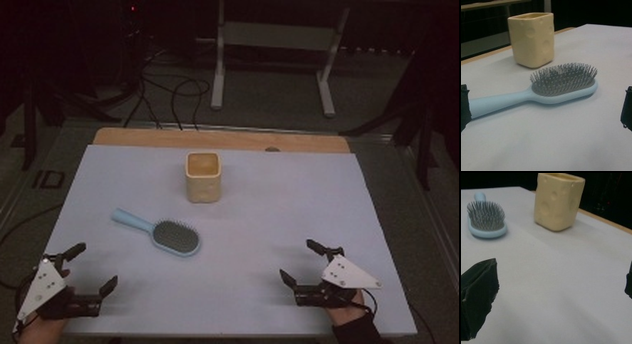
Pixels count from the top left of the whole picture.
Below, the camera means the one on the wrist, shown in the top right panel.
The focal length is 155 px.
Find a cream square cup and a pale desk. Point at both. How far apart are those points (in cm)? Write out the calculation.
Cream square cup: at (531, 39), depth ~ 32.3 cm
Pale desk: at (610, 46), depth ~ 44.4 cm
Difference in the image plane ~ 22.9 cm
Depth difference = 44.4 - 32.3 = 12.1 cm
Total distance = sqrt(difference in the image plane**2 + depth difference**2) = sqrt(22.9**2 + 12.1**2) = 25.9 cm
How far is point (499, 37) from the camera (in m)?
1.923
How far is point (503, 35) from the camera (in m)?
1.952
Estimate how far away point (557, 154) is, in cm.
17.3
